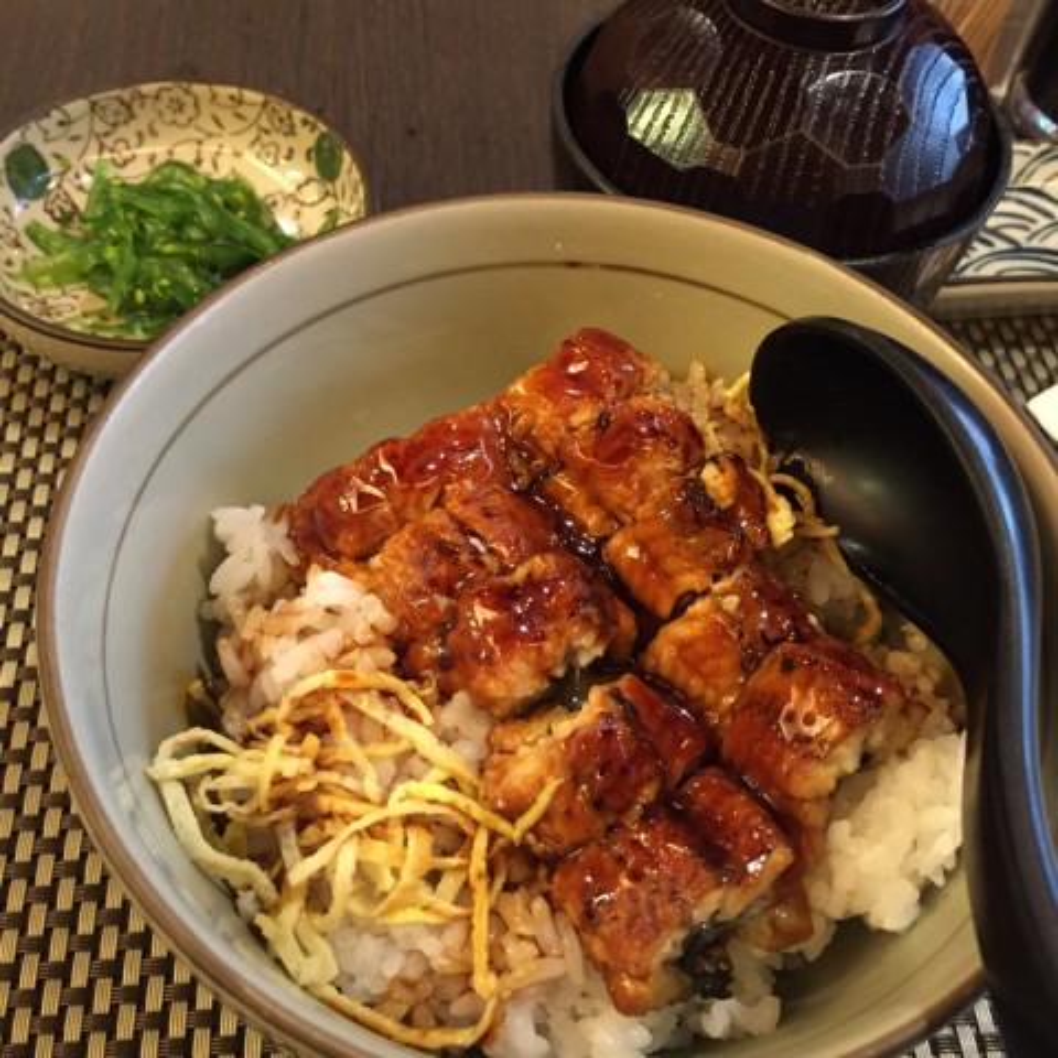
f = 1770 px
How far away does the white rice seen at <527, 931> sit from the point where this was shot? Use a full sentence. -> The white rice seen at <527, 931> sits 33.4 centimetres from the camera.
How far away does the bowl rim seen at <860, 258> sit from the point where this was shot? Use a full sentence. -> The bowl rim seen at <860, 258> sits 40.0 centimetres from the camera.
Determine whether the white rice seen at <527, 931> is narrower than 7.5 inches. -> Yes
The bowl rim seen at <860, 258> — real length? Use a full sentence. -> The object referred to as the bowl rim seen at <860, 258> is roughly 10.6 centimetres long.
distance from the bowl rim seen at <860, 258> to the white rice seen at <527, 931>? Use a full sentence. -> A straight line from the bowl rim seen at <860, 258> to the white rice seen at <527, 931> would be 17.0 centimetres long.
